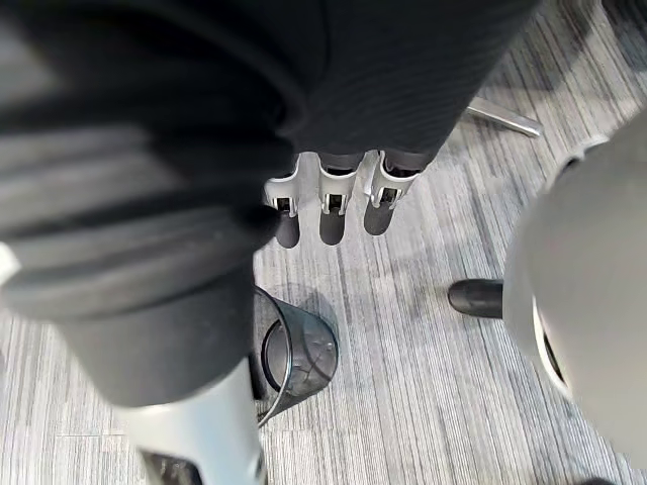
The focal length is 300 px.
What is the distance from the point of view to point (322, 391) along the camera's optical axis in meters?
0.623

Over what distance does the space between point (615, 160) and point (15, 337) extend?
65.56 inches

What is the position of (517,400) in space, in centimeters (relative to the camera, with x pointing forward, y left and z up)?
(50.1, -33.3, -23.8)

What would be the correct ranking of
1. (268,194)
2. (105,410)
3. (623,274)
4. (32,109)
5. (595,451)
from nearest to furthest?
(32,109), (623,274), (268,194), (595,451), (105,410)

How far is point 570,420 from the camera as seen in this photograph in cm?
47.2

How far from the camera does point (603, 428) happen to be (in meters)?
0.113

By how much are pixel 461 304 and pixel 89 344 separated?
576 millimetres

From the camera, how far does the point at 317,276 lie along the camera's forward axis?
2.229 ft

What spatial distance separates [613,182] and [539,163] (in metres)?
0.610

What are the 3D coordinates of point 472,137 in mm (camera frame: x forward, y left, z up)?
(606, -314, 233)

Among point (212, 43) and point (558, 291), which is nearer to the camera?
point (212, 43)

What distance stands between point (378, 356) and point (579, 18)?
0.757 meters

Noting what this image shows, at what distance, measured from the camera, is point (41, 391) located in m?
1.033

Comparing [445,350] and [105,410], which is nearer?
[445,350]

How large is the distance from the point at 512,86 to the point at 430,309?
0.464m

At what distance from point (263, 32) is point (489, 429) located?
63.8 centimetres

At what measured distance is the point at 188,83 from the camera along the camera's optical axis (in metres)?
0.042

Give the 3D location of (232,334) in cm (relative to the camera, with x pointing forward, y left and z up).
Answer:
(6.2, 1.7, -1.6)

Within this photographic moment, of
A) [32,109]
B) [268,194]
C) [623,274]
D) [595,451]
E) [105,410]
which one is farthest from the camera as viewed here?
[105,410]

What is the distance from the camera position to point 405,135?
74 millimetres

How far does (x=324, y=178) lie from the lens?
5.38 inches

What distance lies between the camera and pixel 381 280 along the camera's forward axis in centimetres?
62.3

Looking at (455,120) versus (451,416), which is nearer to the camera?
(455,120)
